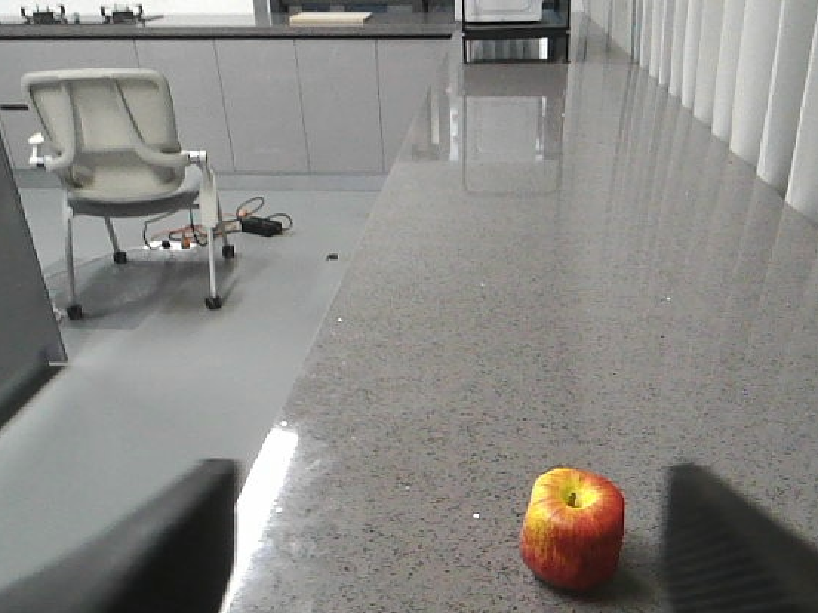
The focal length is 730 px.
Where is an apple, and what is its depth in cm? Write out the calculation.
Pixel: (572, 526)
Opposite edges: (560, 586), (586, 470)
Span in pixels = √((586 - 560)² + (586 - 470)²) = 119 px
True span ≈ 7.5 cm
Distance = focal length × true span / span in pixels = 730 × 7.5 / 119 = 46.0 cm
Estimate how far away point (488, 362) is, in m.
0.749
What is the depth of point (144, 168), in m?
2.571
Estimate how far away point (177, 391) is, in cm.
227.8
